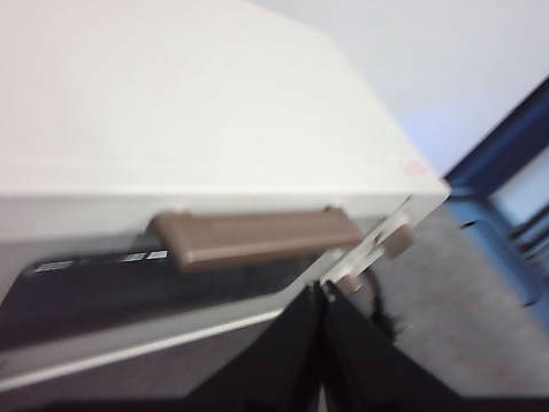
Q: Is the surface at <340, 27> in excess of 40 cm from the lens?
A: Yes.
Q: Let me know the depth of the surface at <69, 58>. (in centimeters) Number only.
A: 24.8
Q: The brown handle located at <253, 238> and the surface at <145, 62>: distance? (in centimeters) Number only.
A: 11.1
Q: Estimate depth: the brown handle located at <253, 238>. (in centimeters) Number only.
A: 25.8
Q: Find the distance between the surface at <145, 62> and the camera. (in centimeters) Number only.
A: 28.2
